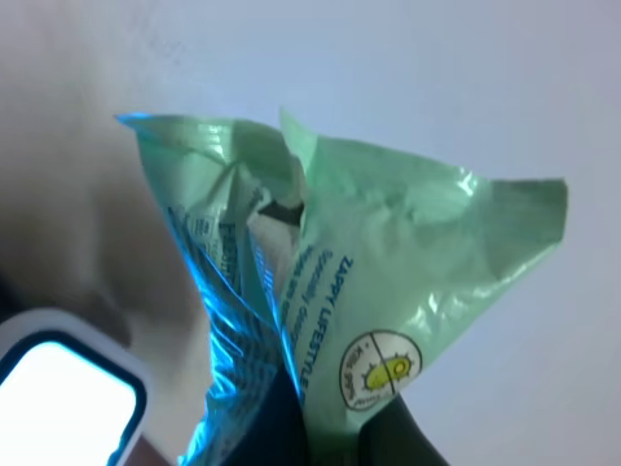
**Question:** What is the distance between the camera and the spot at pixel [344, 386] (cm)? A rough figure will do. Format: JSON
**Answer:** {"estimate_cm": 7}

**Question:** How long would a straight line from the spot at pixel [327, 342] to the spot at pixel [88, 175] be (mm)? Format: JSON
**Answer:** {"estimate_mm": 178}

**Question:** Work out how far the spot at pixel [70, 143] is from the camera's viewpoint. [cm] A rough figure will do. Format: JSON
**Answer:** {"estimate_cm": 20}

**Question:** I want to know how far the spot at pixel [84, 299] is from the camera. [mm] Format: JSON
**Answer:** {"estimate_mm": 246}

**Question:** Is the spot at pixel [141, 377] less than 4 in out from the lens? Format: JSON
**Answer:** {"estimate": false}

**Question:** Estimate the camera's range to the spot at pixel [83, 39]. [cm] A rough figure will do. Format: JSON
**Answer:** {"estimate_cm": 18}

